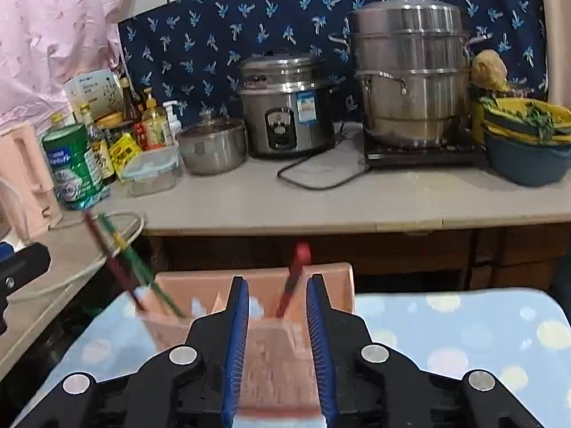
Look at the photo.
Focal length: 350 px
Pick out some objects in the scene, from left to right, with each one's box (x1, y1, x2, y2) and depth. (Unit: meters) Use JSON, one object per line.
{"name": "green tin can", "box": [41, 124, 103, 210], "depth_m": 0.760}
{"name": "clear plastic food container", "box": [119, 146, 180, 197], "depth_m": 0.802}
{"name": "silver cooking pot", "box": [177, 109, 247, 175], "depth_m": 0.859}
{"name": "silver rice cooker", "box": [239, 54, 335, 158], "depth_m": 0.823}

